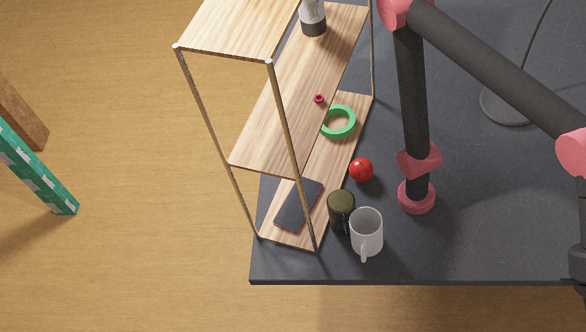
Compared with the can at (x=341, y=211), the spot at (x=427, y=51) is farther from the lens by 41 centimeters.
The distance from the camera to the phone at (x=293, y=206) is 139 centimeters.
Along the camera's viewing axis, the spot at (x=308, y=193) is 140 centimeters out.
The spot at (x=403, y=182) sits 136 centimeters from the camera.
When the spot at (x=432, y=254) and the spot at (x=258, y=53) are compared by distance to the camera, the closer is the spot at (x=258, y=53).
From where the picture was taken, the mug at (x=366, y=225) is about 132 centimeters away.
From the viewpoint of this photo, the spot at (x=324, y=169) is 145 centimeters away.
